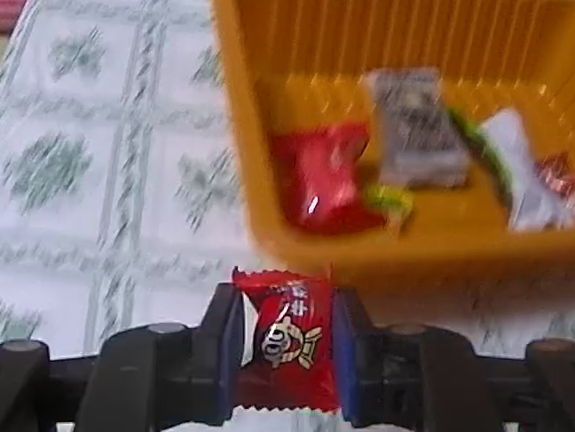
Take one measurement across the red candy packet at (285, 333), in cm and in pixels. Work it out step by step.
Physical span: about 3.2 cm
Endpoints: (284, 272), (288, 409)
Span in the image = sqrt((288 - 284)^2 + (409 - 272)^2) = 137 px
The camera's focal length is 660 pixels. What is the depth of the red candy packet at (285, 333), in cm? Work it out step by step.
Distance from the camera = focal length * physical span / span in the image = 660 * 3.2 / 137 = 15.4 cm
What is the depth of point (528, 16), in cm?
43.2
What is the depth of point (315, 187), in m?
0.316
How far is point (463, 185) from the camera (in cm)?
36.9
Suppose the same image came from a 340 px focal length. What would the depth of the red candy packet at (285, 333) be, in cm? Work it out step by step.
Distance from the camera = focal length * physical span / span in the image = 340 * 3.2 / 137 = 7.9 cm
